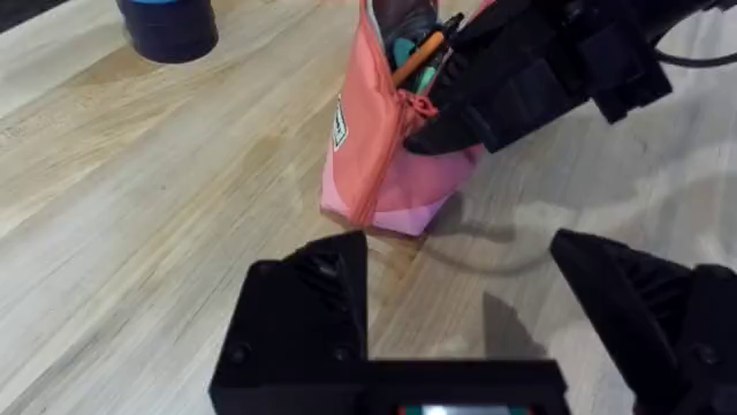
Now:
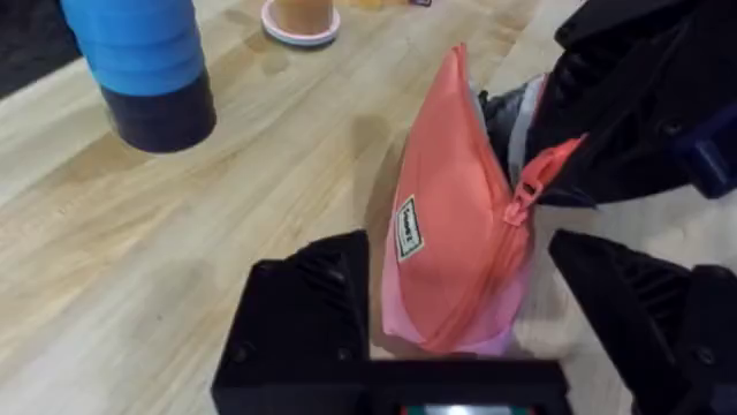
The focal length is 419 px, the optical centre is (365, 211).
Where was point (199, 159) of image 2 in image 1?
[202, 69]
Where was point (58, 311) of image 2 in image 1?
[82, 178]
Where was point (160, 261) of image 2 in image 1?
[166, 145]
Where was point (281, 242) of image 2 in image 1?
[269, 137]
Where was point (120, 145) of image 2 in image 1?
[134, 56]
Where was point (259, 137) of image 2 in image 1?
[256, 53]
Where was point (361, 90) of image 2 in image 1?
[351, 17]
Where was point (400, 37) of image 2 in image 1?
out of view
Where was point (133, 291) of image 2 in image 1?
[143, 166]
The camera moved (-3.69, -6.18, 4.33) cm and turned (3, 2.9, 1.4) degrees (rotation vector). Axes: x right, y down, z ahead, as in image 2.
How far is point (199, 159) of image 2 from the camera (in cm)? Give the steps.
In image 1: (202, 69)
Lens distortion: small
Corrected for the turn = (202, 69) rotated by (-3, -2.9, -1.4) degrees = (177, 95)
Parallax in y = 95 - 159 = -64 px
Pixels from centre = 95 - 211 = -116 px
Depth = (focal length * move down - pixels from centre * move ahead) / parallax = (419 * (-6.18) - (-116) * 4.33) / (-64) = (-2589.42 - (-502.28)) / (-64) = -2087.14 / (-64) = 32.6 cm
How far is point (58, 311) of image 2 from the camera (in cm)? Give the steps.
In image 1: (82, 178)
Lens distortion: small
Corrected for the turn = (82, 178) rotated by (-3, -2.9, -1.4) degrees = (50, 207)
Parallax in y = 207 - 311 = -104 px
Pixels from centre = 207 - 211 = -4 px
Depth = (focal length * move down - pixels from centre * move ahead) / parallax = (419 * (-6.18) - (-4) * 4.33) / (-104) = (-2589.42 - (-17.32)) / (-104) = -2572.1 / (-104) = 24.7 cm
